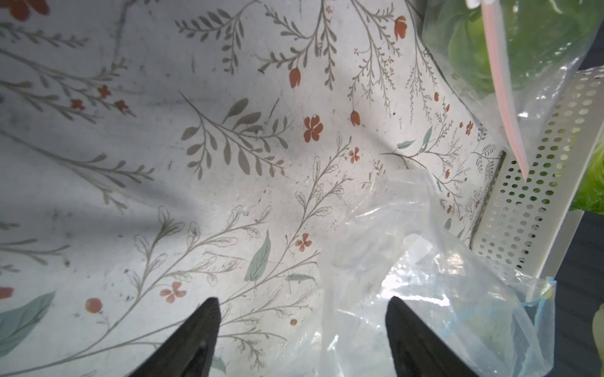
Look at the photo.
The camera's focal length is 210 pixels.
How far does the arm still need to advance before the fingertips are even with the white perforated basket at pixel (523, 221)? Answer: 18.8 centimetres
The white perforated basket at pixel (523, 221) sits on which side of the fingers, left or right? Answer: right
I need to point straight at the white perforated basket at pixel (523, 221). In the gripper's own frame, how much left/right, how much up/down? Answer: 31.9 centimetres right / 8.9 centimetres down
